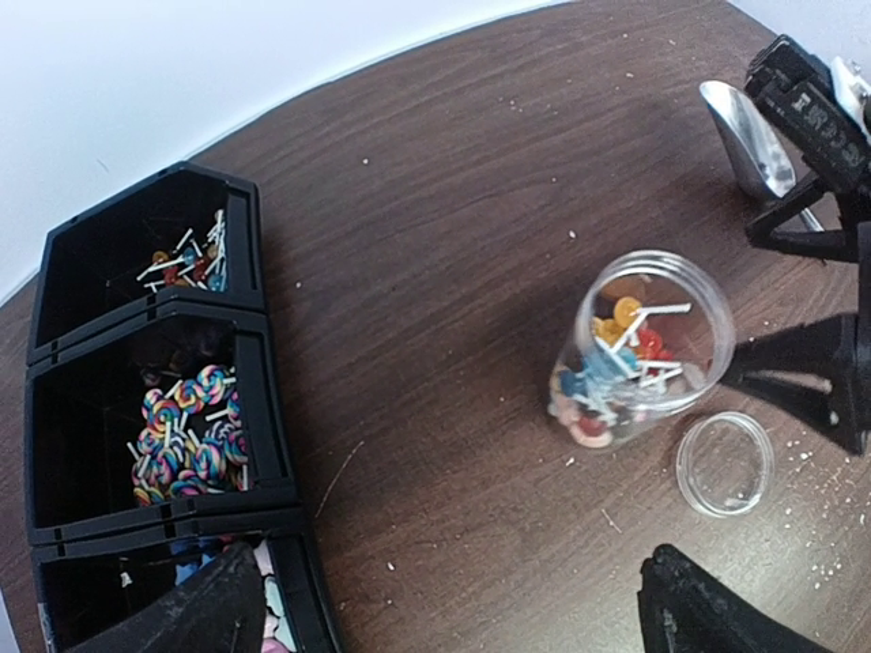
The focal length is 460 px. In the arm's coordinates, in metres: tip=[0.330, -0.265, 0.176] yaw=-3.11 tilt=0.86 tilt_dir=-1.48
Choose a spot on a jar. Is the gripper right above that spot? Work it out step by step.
Jar: at (648, 347)
Going straight down, the gripper lands at: (471, 553)
Error right in the image ~ 0.082 m
Error up in the image ~ 0.085 m
Image right, in the arm's axes = (cos(yaw), sin(yaw)) = (cos(-3.11), sin(-3.11)) = (-1.000, -0.032)
Image up, in the arm's axes = (-sin(yaw), cos(yaw)) = (0.032, -1.000)
Move = error right * image right + error up * image up = 0.082 * (-1.000, -0.032) + 0.085 * (0.032, -1.000) = (-0.079, -0.088) m
New position = tip + move = (0.330, -0.265) + (-0.079, -0.088) = (0.251, -0.353) m
Distance to move = sqrt((-0.079)**2 + (-0.088)**2) = 0.118 m
Lined up (within 0.02 m)? 0.118 >= 0.02, so no
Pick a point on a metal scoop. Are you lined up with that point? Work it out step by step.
Metal scoop: at (764, 169)
Going straight down, the gripper lands at: (471, 553)
Error right in the image ~ 0.251 m
Error up in the image ~ 0.264 m
Image right, in the arm's axes = (cos(yaw), sin(yaw)) = (cos(-3.11), sin(-3.11)) = (-1.000, -0.032)
Image up, in the arm's axes = (-sin(yaw), cos(yaw)) = (0.032, -1.000)
Move = error right * image right + error up * image up = 0.251 * (-1.000, -0.032) + 0.264 * (0.032, -1.000) = (-0.243, -0.272) m
New position = tip + move = (0.330, -0.265) + (-0.243, -0.272) = (0.087, -0.537) m
Distance to move = sqrt((-0.243)**2 + (-0.272)**2) = 0.365 m
Lined up (within 0.02 m)? 0.365 >= 0.02, so no
